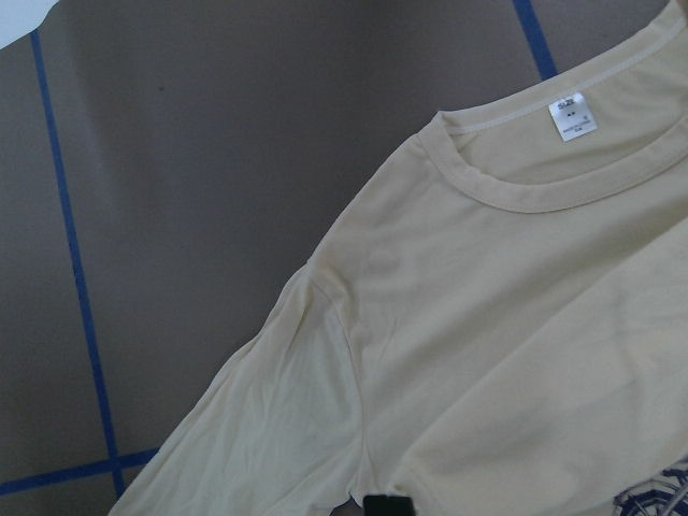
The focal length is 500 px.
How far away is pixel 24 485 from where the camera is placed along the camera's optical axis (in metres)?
0.430

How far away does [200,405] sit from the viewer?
376mm

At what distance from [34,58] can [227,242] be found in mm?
277

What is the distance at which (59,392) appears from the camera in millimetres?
424

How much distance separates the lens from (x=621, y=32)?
0.304 meters

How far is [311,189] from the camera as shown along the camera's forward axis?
36.2cm

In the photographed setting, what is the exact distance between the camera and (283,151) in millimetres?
371

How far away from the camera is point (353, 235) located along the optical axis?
0.347 m

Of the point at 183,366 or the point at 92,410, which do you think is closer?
the point at 183,366

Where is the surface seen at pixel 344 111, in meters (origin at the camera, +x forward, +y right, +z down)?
(0.358, -0.001, -0.104)

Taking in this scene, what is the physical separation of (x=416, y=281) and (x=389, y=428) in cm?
9.9

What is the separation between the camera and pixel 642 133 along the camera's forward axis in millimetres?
294

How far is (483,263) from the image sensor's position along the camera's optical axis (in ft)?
1.040

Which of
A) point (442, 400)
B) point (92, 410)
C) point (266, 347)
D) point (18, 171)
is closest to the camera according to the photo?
point (442, 400)

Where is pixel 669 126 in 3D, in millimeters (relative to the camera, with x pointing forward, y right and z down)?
(289, 189, -76)

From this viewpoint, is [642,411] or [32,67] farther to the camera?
[32,67]

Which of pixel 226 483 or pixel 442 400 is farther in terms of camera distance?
pixel 226 483

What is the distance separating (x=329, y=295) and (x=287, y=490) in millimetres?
140

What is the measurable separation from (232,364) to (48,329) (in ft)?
0.613

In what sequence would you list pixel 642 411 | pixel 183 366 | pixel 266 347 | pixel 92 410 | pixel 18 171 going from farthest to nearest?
1. pixel 18 171
2. pixel 92 410
3. pixel 183 366
4. pixel 266 347
5. pixel 642 411

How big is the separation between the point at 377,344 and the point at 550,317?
0.110 meters

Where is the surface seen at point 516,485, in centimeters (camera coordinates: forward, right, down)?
(25.4, 8.7, 11.7)

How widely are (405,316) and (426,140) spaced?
0.386ft
